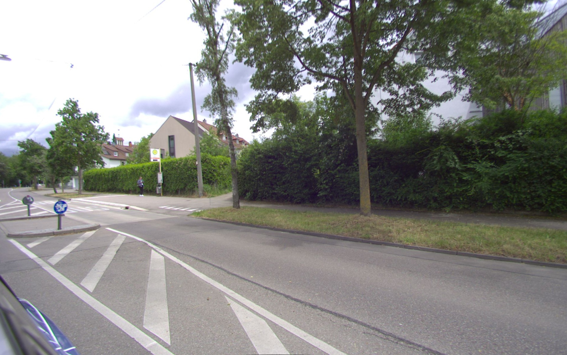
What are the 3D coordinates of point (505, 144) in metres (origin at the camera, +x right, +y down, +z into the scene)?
(7.23, -0.99, 9.41)

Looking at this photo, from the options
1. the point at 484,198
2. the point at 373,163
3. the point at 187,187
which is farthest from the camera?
the point at 187,187

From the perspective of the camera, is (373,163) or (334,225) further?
(373,163)

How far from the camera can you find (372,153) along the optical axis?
1262 centimetres

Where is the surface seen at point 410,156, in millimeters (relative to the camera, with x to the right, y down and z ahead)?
(4979, -745, 11118)

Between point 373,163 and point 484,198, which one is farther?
point 373,163

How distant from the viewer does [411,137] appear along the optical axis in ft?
39.5

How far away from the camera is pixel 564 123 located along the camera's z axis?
861 cm

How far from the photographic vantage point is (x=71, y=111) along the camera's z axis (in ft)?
103

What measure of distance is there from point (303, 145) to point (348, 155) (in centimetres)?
238

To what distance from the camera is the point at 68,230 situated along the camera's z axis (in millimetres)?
11543

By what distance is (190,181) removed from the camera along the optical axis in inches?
866

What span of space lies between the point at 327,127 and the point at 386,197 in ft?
13.9

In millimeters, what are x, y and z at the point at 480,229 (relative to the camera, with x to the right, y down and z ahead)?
(5026, 1284, 7364)

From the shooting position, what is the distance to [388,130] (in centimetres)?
1466

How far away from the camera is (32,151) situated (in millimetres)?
61573

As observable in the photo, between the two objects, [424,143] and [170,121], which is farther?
[170,121]

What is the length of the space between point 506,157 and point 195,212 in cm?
1341

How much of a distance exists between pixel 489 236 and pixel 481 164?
407 centimetres

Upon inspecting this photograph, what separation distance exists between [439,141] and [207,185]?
15968mm

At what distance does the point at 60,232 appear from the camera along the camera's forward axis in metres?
10.9

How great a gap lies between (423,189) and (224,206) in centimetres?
1099

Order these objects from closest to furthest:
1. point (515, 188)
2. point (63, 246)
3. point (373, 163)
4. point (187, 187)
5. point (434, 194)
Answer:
point (63, 246) → point (515, 188) → point (434, 194) → point (373, 163) → point (187, 187)
